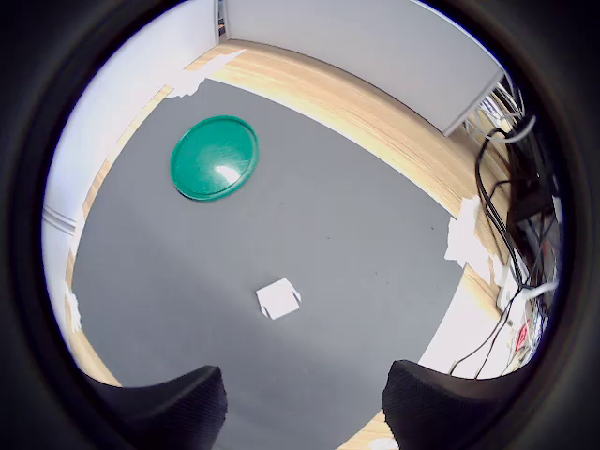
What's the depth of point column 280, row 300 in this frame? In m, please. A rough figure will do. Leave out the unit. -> 0.19
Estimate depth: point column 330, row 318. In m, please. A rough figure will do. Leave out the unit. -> 0.20
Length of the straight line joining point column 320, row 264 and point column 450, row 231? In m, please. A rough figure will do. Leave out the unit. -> 0.14
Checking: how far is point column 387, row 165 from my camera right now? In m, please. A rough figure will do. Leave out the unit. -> 0.23
